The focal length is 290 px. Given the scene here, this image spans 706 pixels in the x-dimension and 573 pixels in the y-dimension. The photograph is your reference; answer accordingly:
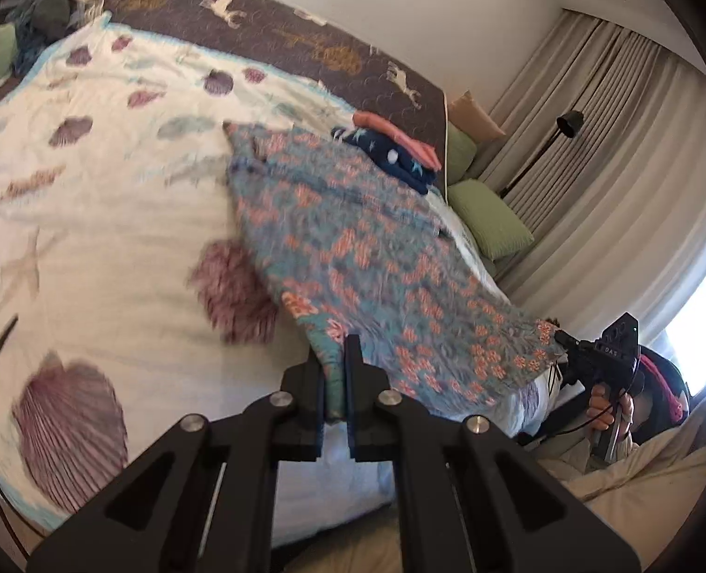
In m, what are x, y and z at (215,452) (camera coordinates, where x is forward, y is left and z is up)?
(0.062, 0.036, -0.046)

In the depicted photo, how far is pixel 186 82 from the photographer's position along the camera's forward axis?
561mm

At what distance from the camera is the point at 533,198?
1292 millimetres

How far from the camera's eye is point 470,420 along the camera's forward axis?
0.227ft

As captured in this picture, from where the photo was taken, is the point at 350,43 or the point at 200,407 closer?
the point at 200,407

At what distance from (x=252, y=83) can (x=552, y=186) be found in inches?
58.31

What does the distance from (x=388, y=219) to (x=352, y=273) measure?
0.188 m

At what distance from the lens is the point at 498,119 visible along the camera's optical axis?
1.502 meters

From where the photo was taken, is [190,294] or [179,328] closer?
[179,328]

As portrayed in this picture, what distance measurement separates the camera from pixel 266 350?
7.54 inches

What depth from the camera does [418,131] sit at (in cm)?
122.1

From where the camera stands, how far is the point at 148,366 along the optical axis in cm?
13.9

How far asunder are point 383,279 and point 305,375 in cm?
21.8

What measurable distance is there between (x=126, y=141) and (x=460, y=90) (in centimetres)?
180.7

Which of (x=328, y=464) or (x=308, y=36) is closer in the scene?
(x=328, y=464)

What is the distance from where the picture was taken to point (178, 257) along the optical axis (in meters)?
0.201

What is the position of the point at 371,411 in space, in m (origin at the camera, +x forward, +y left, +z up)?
(0.081, -0.006, -0.038)
